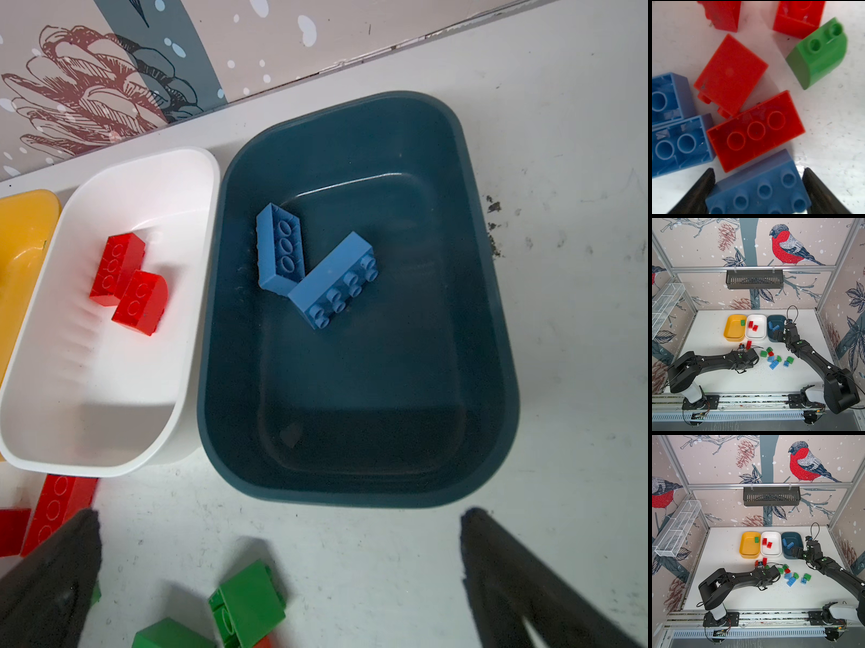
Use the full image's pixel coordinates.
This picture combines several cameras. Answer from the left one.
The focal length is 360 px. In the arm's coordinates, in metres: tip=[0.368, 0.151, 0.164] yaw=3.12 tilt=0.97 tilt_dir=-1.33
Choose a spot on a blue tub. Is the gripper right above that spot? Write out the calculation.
Blue tub: at (483, 313)
Going straight down, the gripper lands at: (366, 515)
Error right in the picture ≈ 0.078 m
Error up in the picture ≈ 0.089 m
Picture right, in the arm's axes = (cos(yaw), sin(yaw)) = (cos(3.12), sin(3.12)) = (-1.000, 0.022)
Picture up, in the arm's axes = (-sin(yaw), cos(yaw)) = (-0.022, -1.000)
Move = error right · picture right + error up · picture up = 0.078 · (-1.000, 0.022) + 0.089 · (-0.022, -1.000) = (-0.080, -0.087) m
Goal = tip + move = (0.368, 0.151) + (-0.080, -0.087) = (0.288, 0.064) m
Distance to move = √((-0.080)² + (-0.087)²) = 0.118 m
Lined up (within 0.02 m)? 0.118 ≥ 0.02, so no
